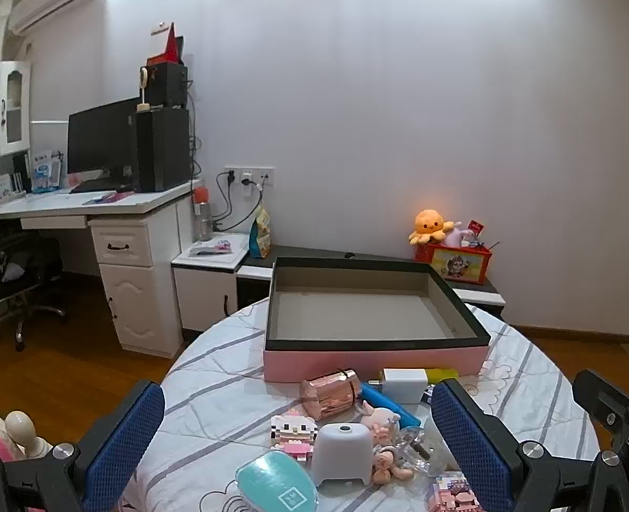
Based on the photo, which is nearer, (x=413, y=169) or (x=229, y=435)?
(x=229, y=435)

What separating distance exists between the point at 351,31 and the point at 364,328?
4.577ft

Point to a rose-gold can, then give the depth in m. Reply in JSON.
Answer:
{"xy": [332, 397], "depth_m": 0.293}

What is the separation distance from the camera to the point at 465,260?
4.397ft

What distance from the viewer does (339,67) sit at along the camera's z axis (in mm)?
1304

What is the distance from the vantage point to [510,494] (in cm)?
5.1

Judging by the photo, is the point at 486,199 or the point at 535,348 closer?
the point at 535,348

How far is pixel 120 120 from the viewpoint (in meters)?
1.293

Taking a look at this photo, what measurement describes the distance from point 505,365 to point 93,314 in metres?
1.981

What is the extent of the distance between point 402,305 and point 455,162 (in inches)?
45.53

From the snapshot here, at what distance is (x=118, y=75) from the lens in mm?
1362

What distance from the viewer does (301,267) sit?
0.547 meters

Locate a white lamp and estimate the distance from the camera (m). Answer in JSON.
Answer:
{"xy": [342, 452], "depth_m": 0.224}

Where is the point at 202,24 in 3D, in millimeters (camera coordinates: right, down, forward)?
(-532, -1189, 1254)

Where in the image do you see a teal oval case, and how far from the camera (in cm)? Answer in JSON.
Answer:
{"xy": [277, 489], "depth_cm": 19.0}

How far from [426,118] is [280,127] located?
26.73 inches

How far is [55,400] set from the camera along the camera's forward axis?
0.945 m

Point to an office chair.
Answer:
(15, 269)

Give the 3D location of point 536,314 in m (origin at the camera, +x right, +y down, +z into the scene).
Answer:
(1.368, 0.315, 1.616)

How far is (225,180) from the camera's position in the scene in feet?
5.023

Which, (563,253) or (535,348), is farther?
(563,253)
